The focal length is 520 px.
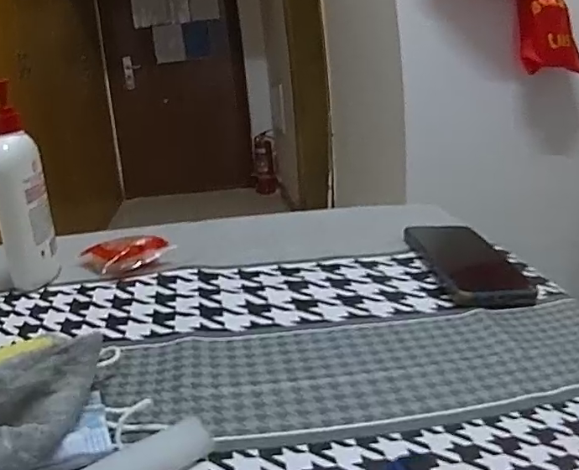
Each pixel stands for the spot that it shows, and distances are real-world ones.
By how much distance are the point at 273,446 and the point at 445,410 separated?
9.8 cm

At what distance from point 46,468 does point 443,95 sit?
1.381 meters

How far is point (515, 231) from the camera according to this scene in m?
1.517

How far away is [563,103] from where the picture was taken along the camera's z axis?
4.653ft

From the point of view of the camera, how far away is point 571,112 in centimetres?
143.3

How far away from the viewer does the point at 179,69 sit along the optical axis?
371.3 cm

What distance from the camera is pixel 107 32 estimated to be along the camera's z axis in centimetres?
353.1

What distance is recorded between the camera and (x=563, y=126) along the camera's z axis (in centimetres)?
144.2

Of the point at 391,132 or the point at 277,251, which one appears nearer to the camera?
the point at 277,251

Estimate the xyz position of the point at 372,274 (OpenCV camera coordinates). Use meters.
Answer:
(0.072, 0.032, 0.443)

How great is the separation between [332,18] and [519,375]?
1.857m

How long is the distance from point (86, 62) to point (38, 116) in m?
1.212

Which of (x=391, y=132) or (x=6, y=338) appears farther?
(x=391, y=132)

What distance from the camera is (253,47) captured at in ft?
12.332

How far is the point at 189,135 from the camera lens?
12.697ft

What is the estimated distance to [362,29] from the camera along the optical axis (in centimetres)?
158.9

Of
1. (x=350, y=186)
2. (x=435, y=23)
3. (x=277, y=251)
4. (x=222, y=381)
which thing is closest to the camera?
(x=222, y=381)

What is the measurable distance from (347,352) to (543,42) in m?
1.344

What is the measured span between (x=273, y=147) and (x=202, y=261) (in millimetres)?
3459

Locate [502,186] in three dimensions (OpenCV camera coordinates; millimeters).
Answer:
(651, -161, 1467)

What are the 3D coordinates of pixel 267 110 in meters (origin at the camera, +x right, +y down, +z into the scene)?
(-0.143, -0.967, 3.918)

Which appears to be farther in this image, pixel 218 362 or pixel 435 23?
pixel 435 23

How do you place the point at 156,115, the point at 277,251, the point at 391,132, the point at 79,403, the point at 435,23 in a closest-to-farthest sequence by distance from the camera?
the point at 79,403 → the point at 277,251 → the point at 435,23 → the point at 391,132 → the point at 156,115
